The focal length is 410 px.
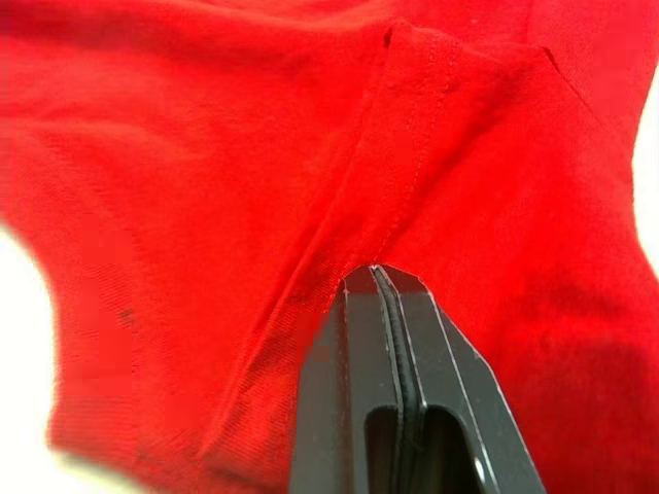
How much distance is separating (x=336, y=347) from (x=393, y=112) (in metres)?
0.065

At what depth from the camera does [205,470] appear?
0.081m

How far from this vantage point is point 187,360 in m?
0.092

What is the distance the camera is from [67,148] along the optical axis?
120 mm

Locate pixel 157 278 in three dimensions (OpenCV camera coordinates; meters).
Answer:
(-0.044, 0.008, 0.103)

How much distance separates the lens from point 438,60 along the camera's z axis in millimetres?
105

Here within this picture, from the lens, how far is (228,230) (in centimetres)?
10.6

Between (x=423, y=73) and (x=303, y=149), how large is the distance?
37mm

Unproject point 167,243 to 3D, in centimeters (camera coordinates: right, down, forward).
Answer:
(-4.2, -0.1, 10.6)

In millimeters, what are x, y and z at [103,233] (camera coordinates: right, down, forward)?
(-61, -4, 109)

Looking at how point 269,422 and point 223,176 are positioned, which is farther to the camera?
point 223,176

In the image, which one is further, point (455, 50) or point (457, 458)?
point (455, 50)

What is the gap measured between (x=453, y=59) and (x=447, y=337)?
0.075 metres

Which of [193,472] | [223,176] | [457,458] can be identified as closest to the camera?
[457,458]

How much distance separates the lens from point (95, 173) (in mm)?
116

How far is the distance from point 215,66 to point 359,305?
3.74 inches

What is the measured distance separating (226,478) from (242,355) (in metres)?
0.024

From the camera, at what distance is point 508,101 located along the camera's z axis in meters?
0.106

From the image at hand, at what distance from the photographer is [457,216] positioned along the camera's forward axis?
101 millimetres

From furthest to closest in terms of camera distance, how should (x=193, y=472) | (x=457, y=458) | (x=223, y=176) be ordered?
(x=223, y=176) → (x=193, y=472) → (x=457, y=458)

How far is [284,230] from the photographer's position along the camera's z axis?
0.103 meters

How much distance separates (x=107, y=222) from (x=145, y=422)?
0.179ft

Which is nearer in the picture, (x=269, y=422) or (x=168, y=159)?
(x=269, y=422)
